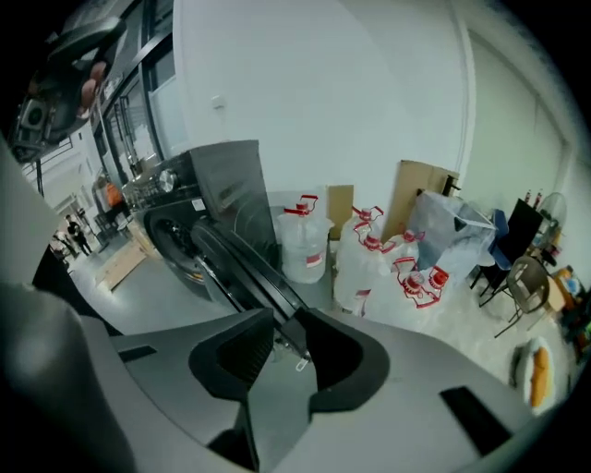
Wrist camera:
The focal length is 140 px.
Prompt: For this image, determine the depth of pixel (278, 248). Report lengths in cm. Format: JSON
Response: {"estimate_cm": 110.4}

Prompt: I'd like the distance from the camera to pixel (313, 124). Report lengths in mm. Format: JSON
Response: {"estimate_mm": 763}

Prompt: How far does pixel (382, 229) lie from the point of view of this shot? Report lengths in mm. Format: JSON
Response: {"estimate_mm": 1151}

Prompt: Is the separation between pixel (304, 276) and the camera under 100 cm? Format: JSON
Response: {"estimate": true}

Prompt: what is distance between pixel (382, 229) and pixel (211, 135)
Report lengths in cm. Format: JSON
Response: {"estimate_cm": 168.1}

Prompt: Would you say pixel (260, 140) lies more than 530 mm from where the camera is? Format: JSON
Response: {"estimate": true}

